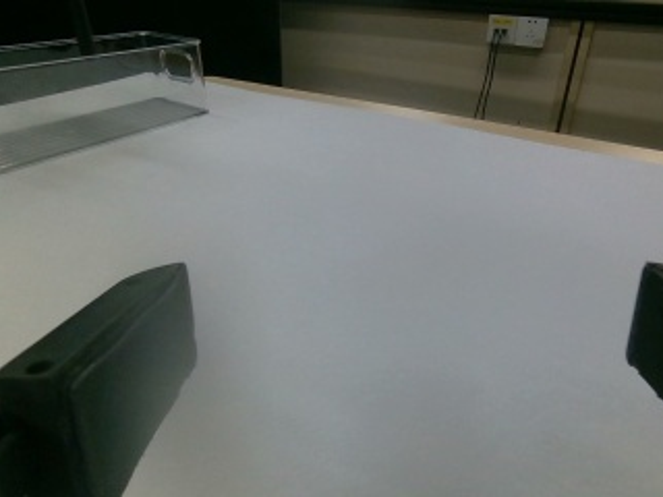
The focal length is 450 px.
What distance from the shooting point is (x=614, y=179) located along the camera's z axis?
328mm

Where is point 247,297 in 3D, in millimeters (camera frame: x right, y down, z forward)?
(-42, 25, 234)

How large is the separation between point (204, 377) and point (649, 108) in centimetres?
154.1

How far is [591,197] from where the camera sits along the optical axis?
0.30 m

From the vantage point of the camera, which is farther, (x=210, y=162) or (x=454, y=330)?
(x=210, y=162)

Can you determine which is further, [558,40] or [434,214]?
[558,40]

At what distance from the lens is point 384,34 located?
1540 mm

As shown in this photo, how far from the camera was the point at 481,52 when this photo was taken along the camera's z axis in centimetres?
140.2

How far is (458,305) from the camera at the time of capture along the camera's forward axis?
219 millimetres

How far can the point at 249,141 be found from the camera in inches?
16.73

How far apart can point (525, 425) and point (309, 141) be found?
0.32 m

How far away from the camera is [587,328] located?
0.20 m

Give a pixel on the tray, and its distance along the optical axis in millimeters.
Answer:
(56,94), 382 millimeters

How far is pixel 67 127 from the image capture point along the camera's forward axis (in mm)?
398

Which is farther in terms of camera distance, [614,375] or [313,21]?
[313,21]

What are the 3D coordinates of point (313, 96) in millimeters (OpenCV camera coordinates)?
(-23, -212, 630)

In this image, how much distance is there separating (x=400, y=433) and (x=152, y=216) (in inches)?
8.85

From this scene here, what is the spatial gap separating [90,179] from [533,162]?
35.5 cm
